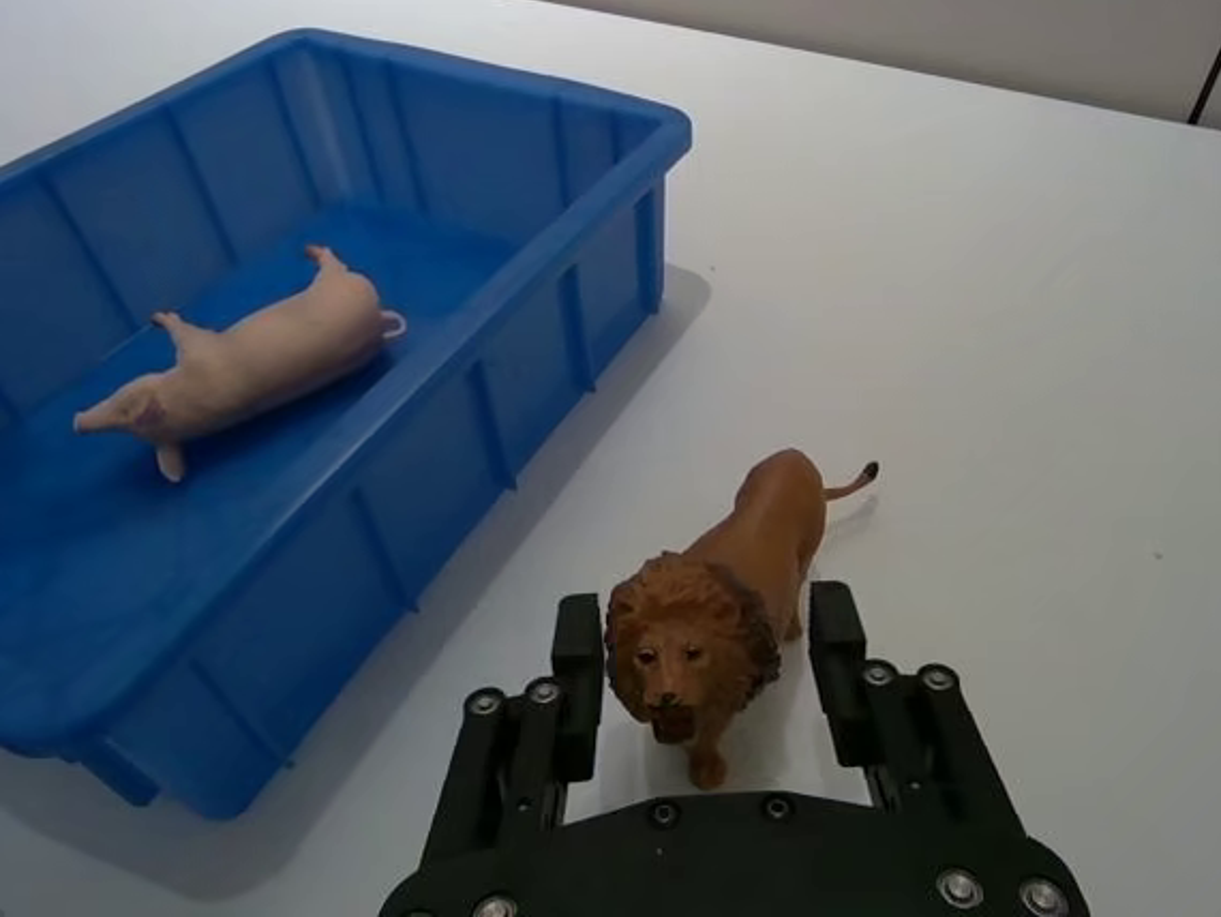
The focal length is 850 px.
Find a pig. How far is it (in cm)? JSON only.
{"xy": [253, 363], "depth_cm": 26.2}
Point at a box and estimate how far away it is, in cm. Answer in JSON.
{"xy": [495, 86], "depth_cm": 29.8}
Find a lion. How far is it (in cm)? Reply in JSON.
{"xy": [740, 562], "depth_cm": 17.5}
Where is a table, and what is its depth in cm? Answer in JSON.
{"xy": [1112, 277], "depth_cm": 33.4}
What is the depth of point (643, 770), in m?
0.198
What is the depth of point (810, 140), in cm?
41.1
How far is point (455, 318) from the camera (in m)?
0.208
